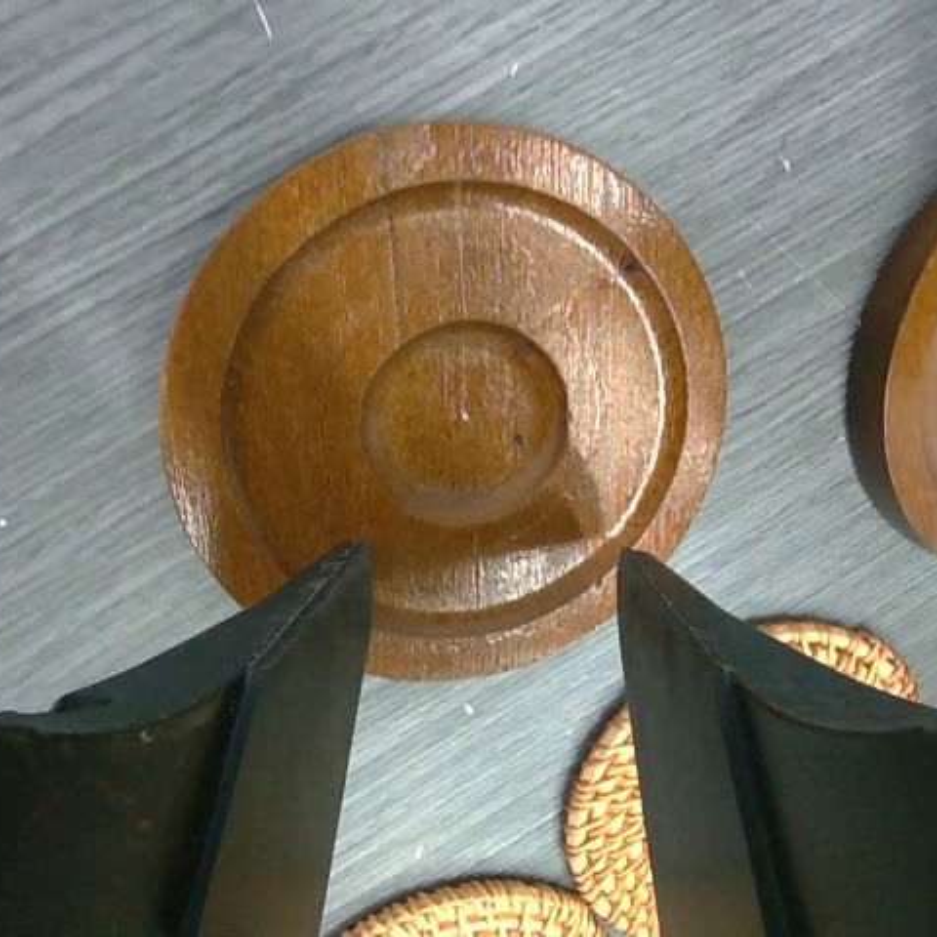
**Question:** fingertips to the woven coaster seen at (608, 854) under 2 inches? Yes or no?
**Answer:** No

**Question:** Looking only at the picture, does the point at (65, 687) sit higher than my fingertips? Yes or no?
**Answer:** No

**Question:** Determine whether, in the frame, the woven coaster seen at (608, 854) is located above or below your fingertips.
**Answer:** Below

